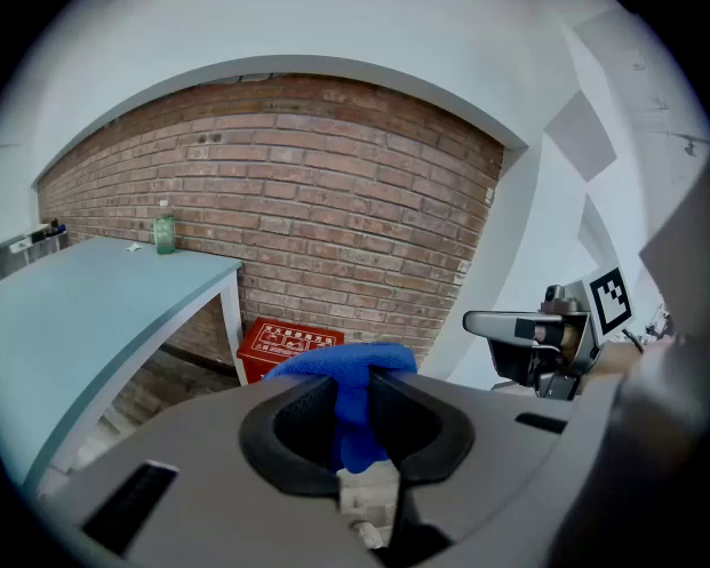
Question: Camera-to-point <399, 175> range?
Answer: approx. 21.0 in

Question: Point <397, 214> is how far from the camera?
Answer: approx. 23.1 in

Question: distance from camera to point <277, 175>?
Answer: approx. 19.6 in

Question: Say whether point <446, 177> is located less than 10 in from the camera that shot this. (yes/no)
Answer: no

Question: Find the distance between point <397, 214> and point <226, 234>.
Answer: approx. 25.4 in

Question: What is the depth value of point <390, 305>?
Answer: approx. 28.9 in

